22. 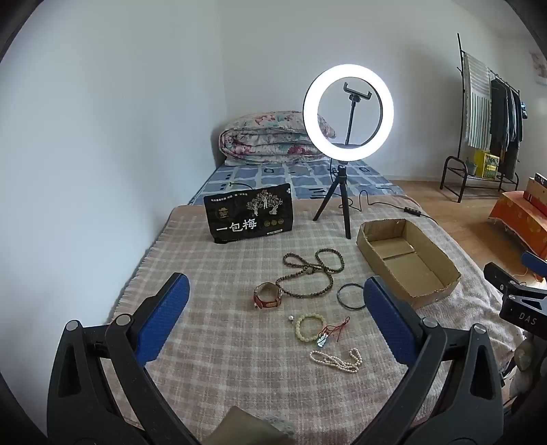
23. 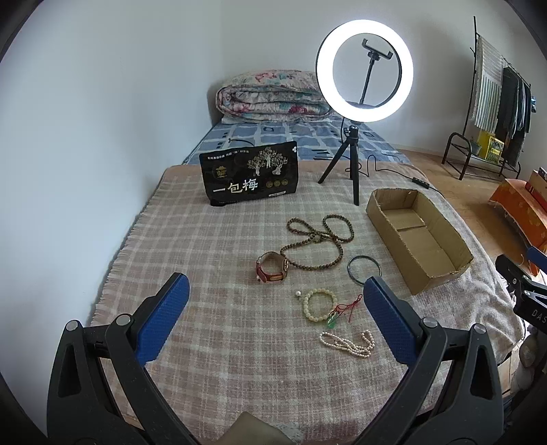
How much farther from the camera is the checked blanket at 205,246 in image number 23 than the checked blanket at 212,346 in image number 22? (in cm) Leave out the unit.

11.0

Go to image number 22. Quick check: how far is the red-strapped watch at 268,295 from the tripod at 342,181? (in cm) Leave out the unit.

36.7

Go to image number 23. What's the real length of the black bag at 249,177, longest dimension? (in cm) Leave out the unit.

23.7

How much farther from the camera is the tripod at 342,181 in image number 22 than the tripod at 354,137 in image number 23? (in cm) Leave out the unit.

8.7

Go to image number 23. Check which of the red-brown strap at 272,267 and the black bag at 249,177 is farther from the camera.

black bag

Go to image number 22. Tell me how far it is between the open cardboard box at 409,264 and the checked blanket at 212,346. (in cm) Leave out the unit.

48.2

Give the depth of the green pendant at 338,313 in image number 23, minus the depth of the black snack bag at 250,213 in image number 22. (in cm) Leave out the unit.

-26.9

